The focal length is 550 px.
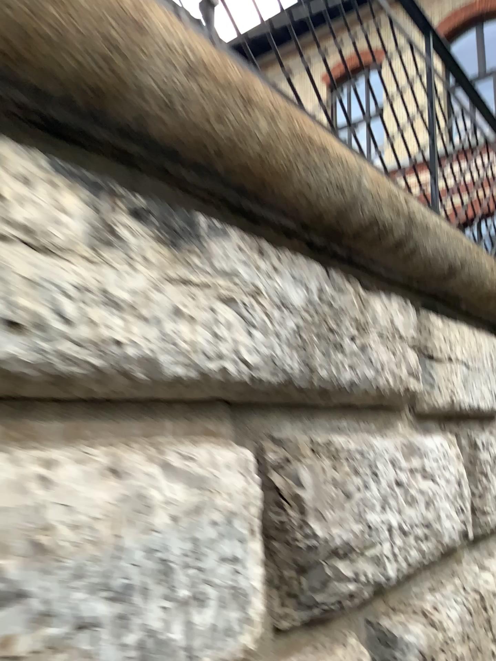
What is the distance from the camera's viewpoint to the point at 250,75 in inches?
38.3

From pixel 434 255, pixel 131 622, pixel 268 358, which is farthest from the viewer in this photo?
pixel 434 255

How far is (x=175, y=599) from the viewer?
78 cm

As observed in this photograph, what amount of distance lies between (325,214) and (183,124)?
46 cm

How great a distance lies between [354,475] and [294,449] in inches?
7.5

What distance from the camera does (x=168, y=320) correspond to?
86cm

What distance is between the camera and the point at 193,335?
0.90 meters

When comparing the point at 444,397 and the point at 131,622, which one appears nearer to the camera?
the point at 131,622

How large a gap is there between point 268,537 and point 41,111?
826mm

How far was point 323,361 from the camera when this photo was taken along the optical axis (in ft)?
4.00

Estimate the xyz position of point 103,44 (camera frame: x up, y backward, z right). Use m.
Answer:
(0.37, -0.72, -0.19)

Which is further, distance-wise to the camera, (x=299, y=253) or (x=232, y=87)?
(x=299, y=253)

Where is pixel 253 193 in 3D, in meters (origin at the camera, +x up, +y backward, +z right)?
(0.27, -1.13, 0.01)

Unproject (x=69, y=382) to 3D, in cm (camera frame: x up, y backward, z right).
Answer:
(-8, -76, -24)

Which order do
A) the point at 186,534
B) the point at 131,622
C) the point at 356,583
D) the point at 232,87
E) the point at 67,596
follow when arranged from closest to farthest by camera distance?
the point at 67,596
the point at 131,622
the point at 186,534
the point at 232,87
the point at 356,583

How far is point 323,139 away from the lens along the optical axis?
1111mm

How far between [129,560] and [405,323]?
112 centimetres

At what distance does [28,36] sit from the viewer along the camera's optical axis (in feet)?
2.19

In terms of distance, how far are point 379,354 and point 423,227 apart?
15.3 inches

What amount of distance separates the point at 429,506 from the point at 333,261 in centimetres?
72

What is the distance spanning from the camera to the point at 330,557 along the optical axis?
112 cm

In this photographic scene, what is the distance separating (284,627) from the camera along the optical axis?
1.07 meters

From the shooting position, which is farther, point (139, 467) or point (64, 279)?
point (139, 467)
